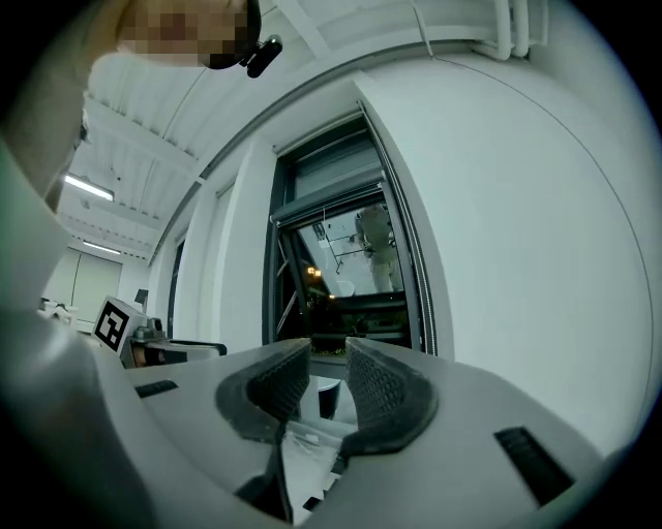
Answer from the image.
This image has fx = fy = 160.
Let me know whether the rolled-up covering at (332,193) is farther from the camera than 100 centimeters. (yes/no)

no

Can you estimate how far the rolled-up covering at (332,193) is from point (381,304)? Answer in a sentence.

I'd say 91.2 centimeters.

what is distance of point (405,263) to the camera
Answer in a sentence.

The depth is 56.2 centimeters.

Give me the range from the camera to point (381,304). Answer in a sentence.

It's about 120.7 centimeters away.

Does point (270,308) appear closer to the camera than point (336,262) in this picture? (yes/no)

yes

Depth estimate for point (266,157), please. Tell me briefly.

Estimated at 103.0 centimeters.

